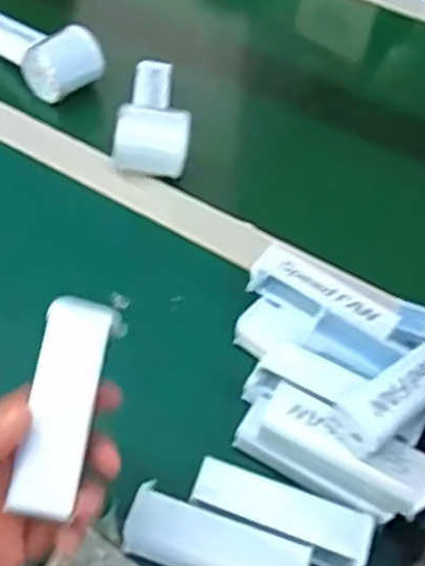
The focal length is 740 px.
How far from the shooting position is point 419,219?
1383 mm

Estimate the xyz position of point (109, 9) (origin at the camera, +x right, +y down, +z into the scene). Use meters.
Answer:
(-0.252, -0.673, 1.781)

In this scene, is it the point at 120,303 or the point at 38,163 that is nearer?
the point at 120,303

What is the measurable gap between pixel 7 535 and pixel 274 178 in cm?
121.8

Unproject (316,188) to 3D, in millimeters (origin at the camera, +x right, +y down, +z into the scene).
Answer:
(205, -189, 1478)

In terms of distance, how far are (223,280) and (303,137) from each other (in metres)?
0.935

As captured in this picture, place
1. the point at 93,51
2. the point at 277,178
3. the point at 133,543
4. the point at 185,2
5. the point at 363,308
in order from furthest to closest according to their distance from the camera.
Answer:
the point at 185,2 > the point at 277,178 > the point at 93,51 > the point at 363,308 > the point at 133,543

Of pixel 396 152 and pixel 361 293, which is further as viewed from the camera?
pixel 396 152

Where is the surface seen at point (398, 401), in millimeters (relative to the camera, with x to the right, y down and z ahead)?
(104, 66, 427)

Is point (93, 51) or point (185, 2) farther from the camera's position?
point (185, 2)

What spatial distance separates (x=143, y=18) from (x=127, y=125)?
51.10 inches

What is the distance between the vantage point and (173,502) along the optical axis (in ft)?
1.417

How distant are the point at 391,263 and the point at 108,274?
92.3 cm

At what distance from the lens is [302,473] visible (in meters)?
0.453

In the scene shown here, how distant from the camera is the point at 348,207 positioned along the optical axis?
57.22 inches

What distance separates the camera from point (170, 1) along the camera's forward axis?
1756mm

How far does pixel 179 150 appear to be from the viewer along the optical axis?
61.1cm

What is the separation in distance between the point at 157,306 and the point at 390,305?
16.7 cm

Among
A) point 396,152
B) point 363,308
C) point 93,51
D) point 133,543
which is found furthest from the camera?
point 396,152

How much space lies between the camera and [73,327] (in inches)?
14.79

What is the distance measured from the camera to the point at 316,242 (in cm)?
149.7

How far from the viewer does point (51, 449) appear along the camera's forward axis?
0.356 metres

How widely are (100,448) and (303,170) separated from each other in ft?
3.854
